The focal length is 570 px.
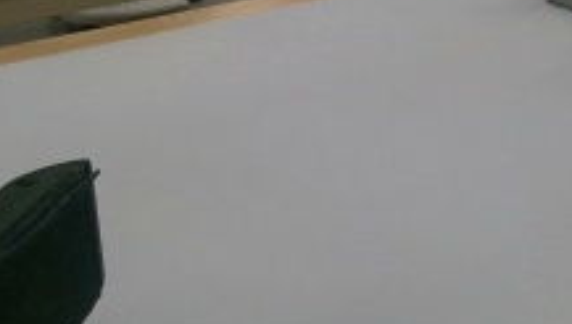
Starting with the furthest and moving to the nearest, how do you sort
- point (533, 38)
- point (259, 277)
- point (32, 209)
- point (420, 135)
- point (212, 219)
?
point (533, 38) → point (420, 135) → point (212, 219) → point (259, 277) → point (32, 209)

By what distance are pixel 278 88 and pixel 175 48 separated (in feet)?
0.325

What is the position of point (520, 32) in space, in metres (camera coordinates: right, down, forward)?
(0.166, -0.091, 0.397)

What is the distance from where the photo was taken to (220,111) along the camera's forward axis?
0.318m

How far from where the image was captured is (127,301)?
20.5cm

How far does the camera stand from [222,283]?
20.9cm

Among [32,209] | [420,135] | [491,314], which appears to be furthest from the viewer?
[420,135]

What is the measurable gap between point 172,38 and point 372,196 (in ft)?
0.753

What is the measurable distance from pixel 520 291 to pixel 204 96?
206 millimetres

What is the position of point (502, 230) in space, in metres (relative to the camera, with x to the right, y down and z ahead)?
(0.086, 0.027, 0.225)

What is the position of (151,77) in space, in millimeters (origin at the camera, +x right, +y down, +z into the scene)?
(-84, -53, 361)

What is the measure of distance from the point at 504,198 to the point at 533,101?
0.097 metres

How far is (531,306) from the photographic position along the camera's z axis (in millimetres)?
192

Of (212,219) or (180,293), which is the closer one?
(180,293)

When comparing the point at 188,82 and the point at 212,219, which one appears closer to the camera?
the point at 212,219

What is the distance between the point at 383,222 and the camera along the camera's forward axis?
0.233 metres

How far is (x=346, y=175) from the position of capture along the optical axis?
0.861ft

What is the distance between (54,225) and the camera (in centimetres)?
7.8

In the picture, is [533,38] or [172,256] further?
[533,38]

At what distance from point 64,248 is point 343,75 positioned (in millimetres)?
286

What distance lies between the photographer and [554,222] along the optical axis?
0.746 feet

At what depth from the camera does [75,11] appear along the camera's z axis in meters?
1.398

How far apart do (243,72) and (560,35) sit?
22.2 cm
